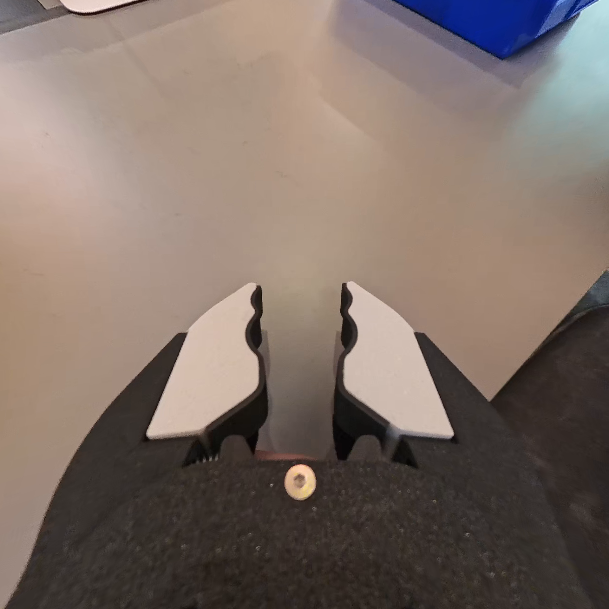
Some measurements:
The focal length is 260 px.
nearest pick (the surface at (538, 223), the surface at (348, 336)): The surface at (348, 336).
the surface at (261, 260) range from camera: 7.4 inches.
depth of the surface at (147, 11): 12.1 inches.
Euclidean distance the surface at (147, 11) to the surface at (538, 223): 19.2 inches.
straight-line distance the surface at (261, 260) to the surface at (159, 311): 3.1 inches.
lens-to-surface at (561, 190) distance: 8.7 inches.
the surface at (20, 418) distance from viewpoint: 5.7 inches.
